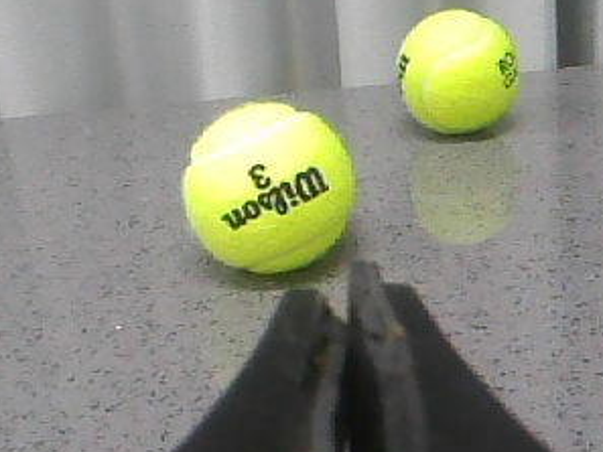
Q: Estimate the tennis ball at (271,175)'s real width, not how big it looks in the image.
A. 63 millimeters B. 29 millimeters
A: A
